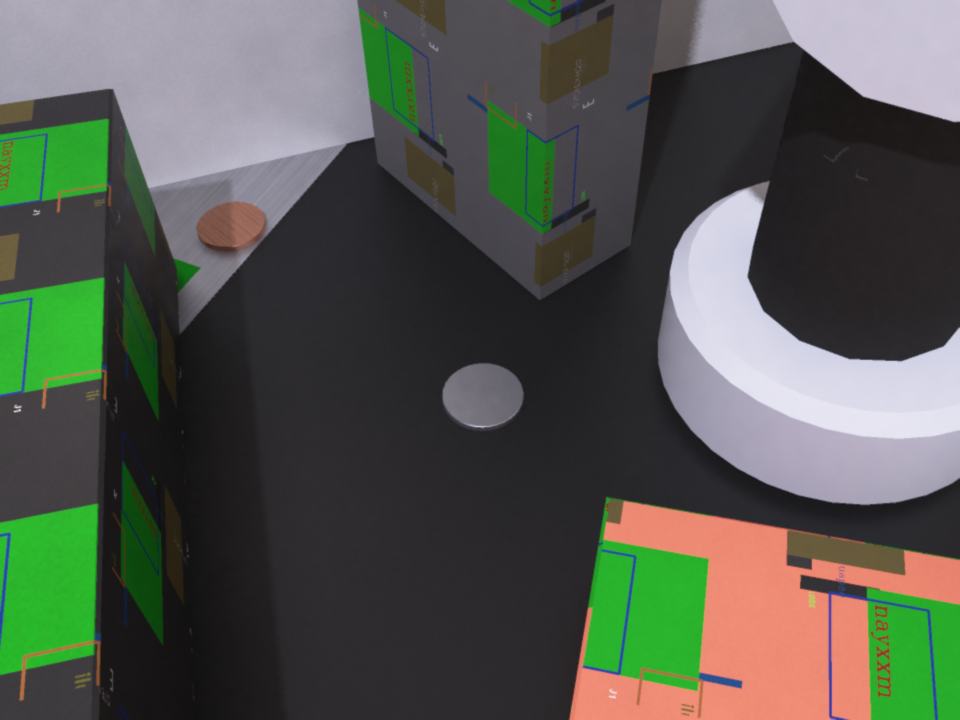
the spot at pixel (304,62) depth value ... 0.31 m
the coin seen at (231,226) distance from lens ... 0.31 m
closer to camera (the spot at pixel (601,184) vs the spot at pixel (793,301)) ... The spot at pixel (793,301)
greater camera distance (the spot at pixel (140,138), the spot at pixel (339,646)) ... The spot at pixel (140,138)
